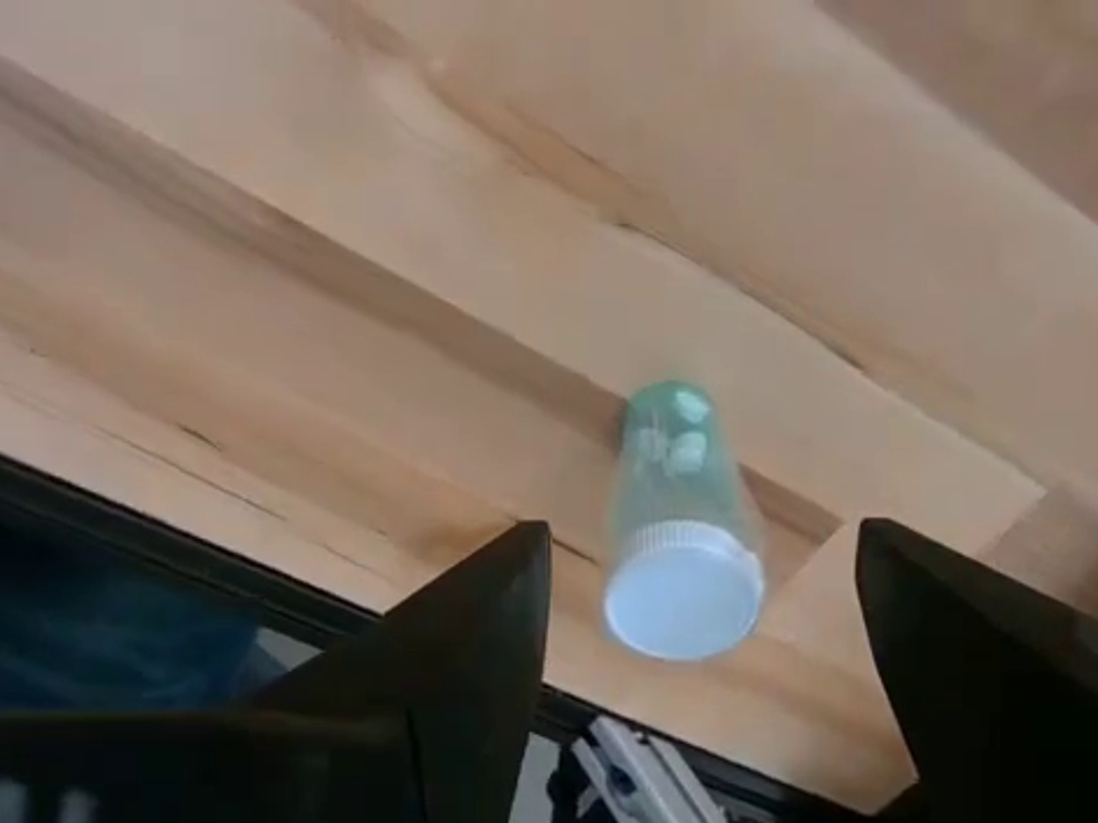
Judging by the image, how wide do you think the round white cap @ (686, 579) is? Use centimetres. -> 2.3 centimetres
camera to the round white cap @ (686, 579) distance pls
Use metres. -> 0.118 metres
